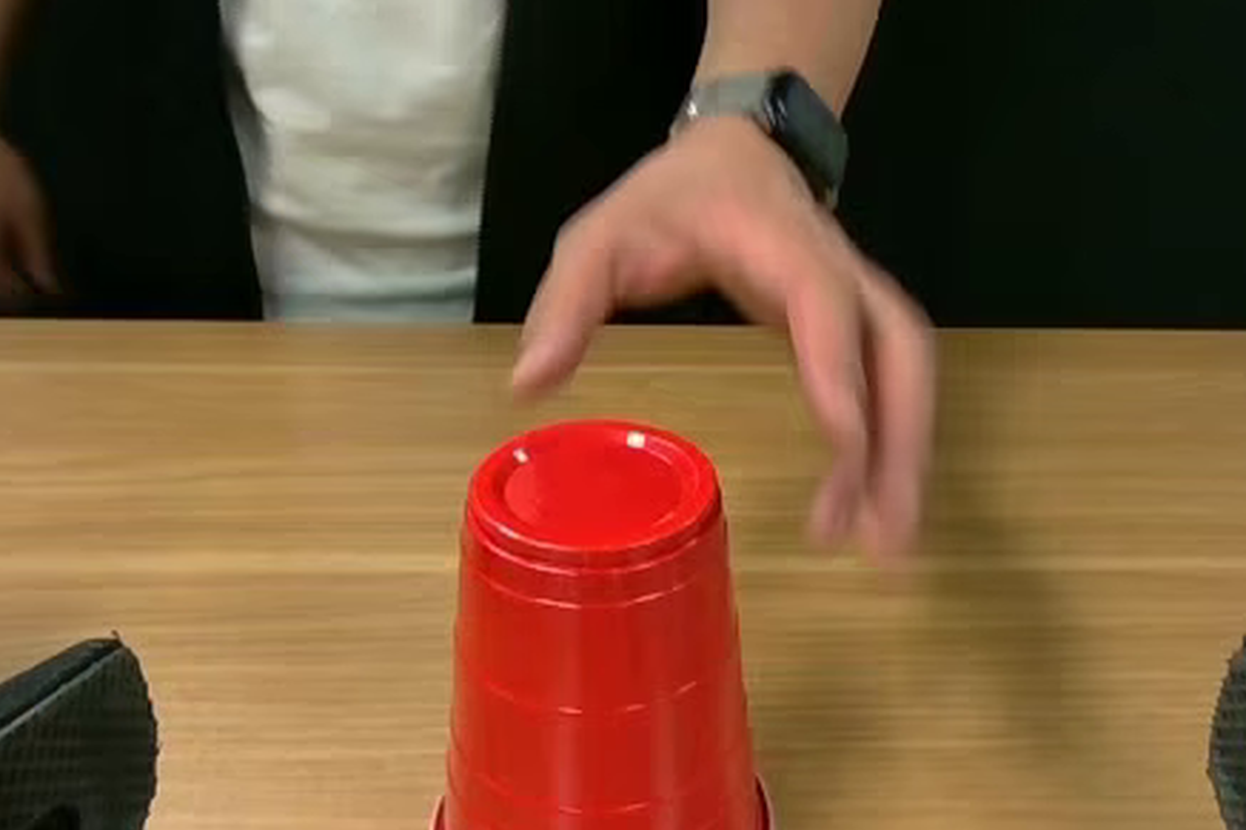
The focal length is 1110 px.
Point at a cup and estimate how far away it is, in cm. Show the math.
Pixel: (603, 820)
Endpoints: (454, 697), (745, 697)
Size in the image = 745 − 454 = 291 px
Physical size ≈ 7.5 cm
Distance = focal length × physical size ÷ size in the image = 1110 × 7.5 ÷ 291 = 28.6 cm
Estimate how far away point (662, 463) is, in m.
0.29
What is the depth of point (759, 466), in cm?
50.1
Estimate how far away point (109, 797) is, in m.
0.09
